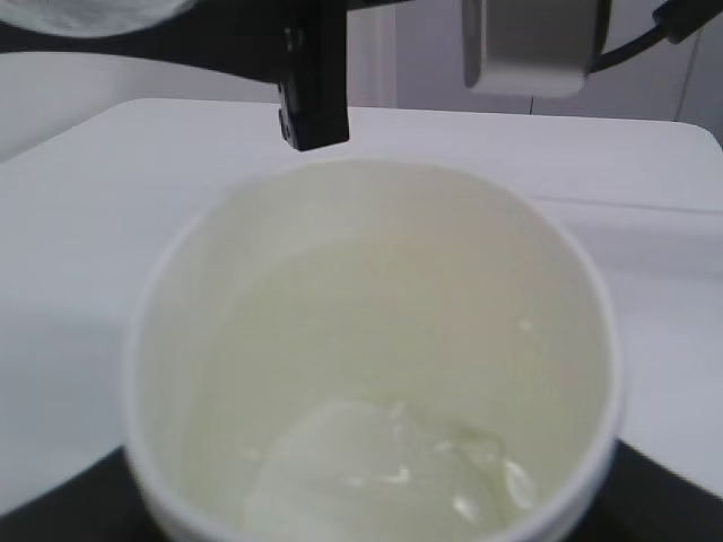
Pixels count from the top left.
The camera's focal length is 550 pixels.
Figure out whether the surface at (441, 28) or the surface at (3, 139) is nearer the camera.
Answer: Measured from the camera, the closer of the surface at (3, 139) and the surface at (441, 28) is the surface at (3, 139).
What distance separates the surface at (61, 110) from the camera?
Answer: The range from the camera to the surface at (61, 110) is 55.2cm.
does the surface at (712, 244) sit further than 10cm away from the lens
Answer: Yes
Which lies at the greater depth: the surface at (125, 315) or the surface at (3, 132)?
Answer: In this photo, of the surface at (125, 315) and the surface at (3, 132), the more distant one is the surface at (3, 132).
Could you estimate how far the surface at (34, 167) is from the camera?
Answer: Measured from the camera, the surface at (34, 167) is 47.1cm away.
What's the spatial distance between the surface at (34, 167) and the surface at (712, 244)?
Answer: The surface at (34, 167) and the surface at (712, 244) are 50.6cm apart.
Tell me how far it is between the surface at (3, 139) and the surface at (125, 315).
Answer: Measured point to point, the surface at (3, 139) and the surface at (125, 315) are 31.4cm apart.
